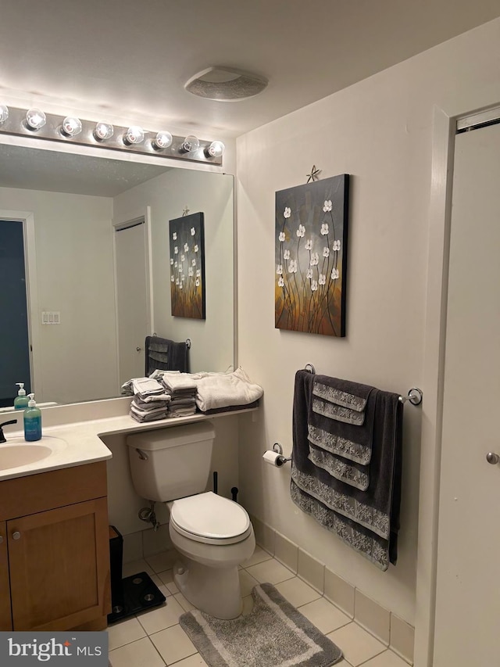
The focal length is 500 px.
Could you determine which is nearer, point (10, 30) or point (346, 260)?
point (10, 30)

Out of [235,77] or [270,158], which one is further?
[270,158]

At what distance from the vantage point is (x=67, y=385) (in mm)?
2434

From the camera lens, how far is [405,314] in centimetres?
187

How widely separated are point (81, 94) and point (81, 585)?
2027mm

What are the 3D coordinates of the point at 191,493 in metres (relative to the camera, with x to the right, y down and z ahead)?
(-0.31, 0.83, 2.60)

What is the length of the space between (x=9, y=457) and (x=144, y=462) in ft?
2.08

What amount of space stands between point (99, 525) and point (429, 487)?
4.27 ft

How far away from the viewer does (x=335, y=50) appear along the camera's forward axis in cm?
171

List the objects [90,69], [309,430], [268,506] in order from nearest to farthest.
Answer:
[90,69], [309,430], [268,506]

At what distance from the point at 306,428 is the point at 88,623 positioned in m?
1.23

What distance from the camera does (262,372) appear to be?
2.72 metres

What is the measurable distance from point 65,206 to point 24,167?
23 centimetres

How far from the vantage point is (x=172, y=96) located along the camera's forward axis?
213 cm

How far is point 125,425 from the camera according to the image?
2.39m

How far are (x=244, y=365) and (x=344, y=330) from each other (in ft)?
2.87

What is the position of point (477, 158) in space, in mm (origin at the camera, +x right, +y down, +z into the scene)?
(719, -553, 1582)

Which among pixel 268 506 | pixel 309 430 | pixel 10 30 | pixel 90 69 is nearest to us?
pixel 10 30

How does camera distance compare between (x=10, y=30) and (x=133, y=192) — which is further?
(x=133, y=192)

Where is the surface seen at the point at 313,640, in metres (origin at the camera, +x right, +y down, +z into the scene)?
(0.26, 1.27, 2.08)

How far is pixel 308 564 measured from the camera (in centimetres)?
247

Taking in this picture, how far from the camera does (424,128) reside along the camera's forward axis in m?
1.75

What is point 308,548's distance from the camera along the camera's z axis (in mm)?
2473
